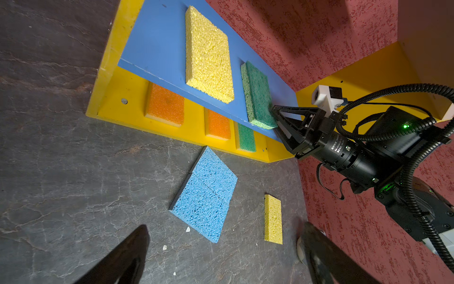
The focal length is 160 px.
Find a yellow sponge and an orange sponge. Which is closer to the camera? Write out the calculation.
Yellow sponge: pixel (208, 68), depth ≈ 22.0 cm
Orange sponge: pixel (164, 105), depth ≈ 30.1 cm
Compare the depths: 22.0 < 30.1
Closer to the camera: yellow sponge
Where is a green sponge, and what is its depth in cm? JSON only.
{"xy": [245, 140], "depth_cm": 45.9}
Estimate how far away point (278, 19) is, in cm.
45.5
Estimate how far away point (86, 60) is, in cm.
25.8
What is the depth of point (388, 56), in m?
0.389
